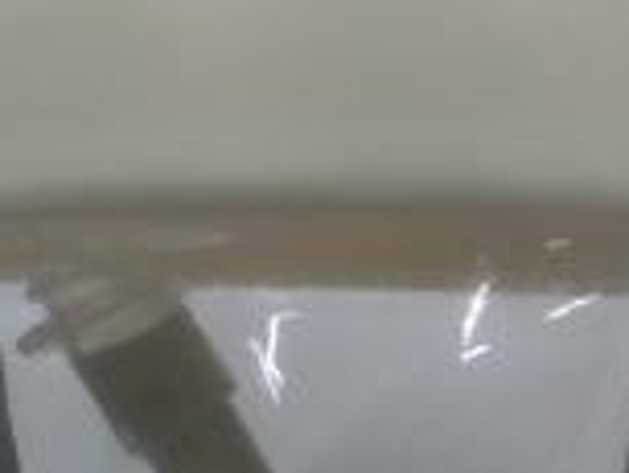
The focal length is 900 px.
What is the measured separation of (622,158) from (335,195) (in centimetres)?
1.8

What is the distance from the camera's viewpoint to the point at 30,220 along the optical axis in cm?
6.3

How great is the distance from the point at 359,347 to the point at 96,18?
2.9 centimetres

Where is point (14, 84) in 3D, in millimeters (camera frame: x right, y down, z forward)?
(-21, -11, 62)

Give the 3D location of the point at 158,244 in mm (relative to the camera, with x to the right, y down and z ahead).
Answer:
(-11, 1, 62)

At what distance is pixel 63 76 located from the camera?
0.060 meters

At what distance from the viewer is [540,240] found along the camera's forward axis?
0.205 ft

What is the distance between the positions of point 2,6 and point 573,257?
0.044 m

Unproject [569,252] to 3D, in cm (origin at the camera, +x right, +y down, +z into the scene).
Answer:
(1.7, 0.1, 6.4)

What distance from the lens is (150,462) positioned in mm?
66

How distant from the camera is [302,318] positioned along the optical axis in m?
0.063

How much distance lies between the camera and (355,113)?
5.6 cm

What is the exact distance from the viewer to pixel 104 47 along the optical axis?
5.9 centimetres

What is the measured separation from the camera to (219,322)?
2.50 inches

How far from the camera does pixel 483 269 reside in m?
0.063
